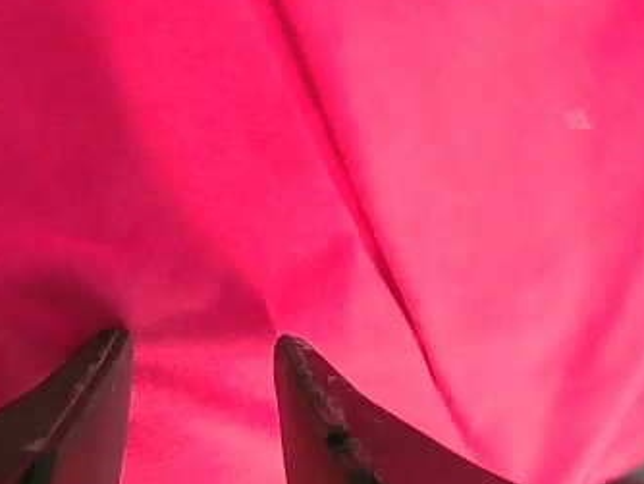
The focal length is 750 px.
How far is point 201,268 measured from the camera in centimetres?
14.5

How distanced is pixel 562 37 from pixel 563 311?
0.077 meters

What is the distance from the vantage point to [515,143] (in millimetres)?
188

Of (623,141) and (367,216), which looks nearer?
(367,216)

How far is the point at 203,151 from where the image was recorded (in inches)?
5.41

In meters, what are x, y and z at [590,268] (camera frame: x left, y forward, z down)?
(-0.073, 0.220, 0.008)

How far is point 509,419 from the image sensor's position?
0.227m

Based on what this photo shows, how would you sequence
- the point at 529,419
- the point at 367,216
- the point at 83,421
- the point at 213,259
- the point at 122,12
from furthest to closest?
1. the point at 529,419
2. the point at 367,216
3. the point at 213,259
4. the point at 122,12
5. the point at 83,421

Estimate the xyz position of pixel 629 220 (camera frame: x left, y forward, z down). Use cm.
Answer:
(-8.3, 22.1, -0.6)

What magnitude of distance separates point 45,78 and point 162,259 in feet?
0.131

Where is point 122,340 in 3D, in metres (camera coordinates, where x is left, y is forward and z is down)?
(0.038, 0.139, 0.019)

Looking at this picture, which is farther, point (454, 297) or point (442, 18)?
point (454, 297)

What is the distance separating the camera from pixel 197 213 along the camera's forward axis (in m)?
0.140

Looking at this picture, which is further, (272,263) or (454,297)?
(454,297)

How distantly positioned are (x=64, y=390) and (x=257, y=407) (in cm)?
6.9

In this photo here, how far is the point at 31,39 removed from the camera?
0.378 ft

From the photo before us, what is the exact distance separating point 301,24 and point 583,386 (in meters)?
0.153

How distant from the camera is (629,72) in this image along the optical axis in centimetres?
19.9

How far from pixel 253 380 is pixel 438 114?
0.071m

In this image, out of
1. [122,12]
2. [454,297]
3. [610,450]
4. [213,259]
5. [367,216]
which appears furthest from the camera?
[610,450]

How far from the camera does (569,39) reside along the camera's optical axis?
0.185 meters

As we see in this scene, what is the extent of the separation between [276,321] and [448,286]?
0.165 ft

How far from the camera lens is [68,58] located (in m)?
0.119
